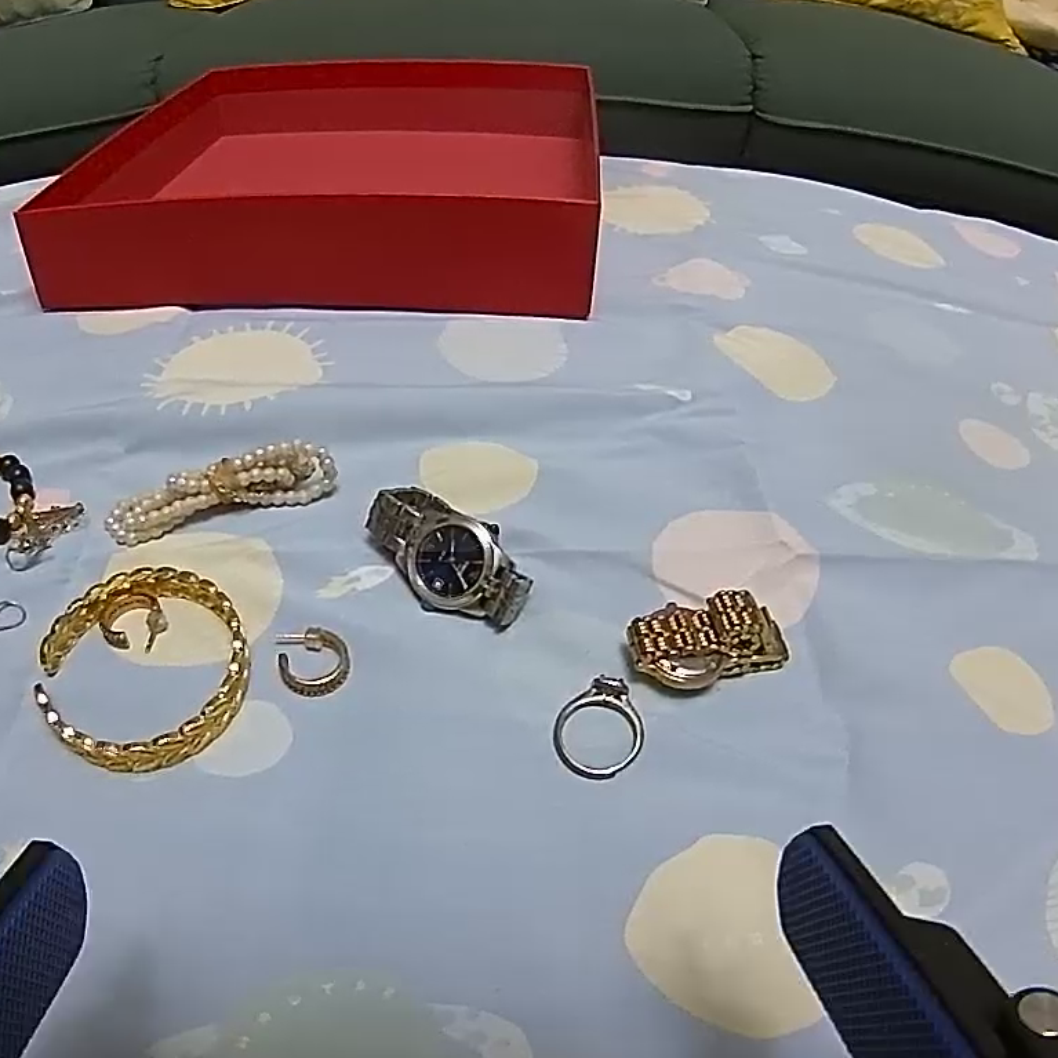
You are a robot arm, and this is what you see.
Input: A hand sweeping in sideways from the right side of the frame would come level with which one first, the gold watch at pixel (708, 642) or the silver watch at pixel (453, 555)?
Output: the gold watch
Input: Suppose the silver watch at pixel (453, 555) and the gold watch at pixel (708, 642) swapped spots. In the image, which side of the silver watch at pixel (453, 555) would the gold watch at pixel (708, 642) then be on: left or right?
Output: left
